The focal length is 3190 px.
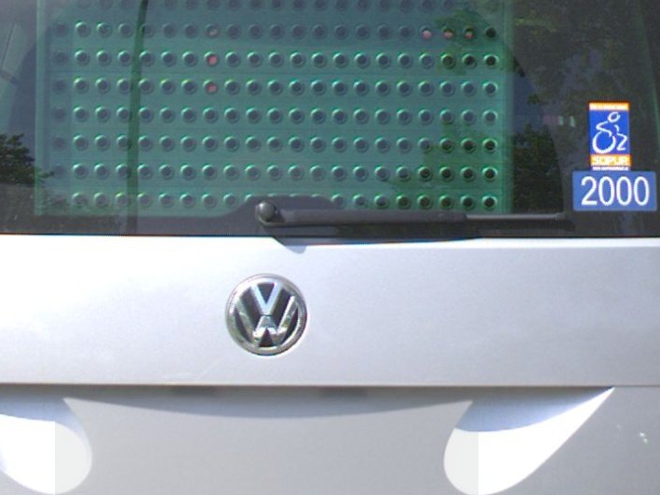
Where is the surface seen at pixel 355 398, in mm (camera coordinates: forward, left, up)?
(5395, -43, -254)

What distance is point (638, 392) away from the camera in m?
5.40

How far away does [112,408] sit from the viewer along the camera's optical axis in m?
5.37

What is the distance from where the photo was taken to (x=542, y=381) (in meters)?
5.42

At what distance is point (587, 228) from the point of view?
538 cm

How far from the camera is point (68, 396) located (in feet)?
17.8

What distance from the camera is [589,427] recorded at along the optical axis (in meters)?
5.40

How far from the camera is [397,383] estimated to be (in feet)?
18.6

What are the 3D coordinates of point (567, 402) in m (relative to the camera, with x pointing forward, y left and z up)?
(5.37, -0.40, -0.26)

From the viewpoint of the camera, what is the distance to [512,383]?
5.67 m

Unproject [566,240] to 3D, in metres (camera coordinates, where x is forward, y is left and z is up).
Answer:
(5.37, -0.40, 0.01)

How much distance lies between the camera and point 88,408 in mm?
5383
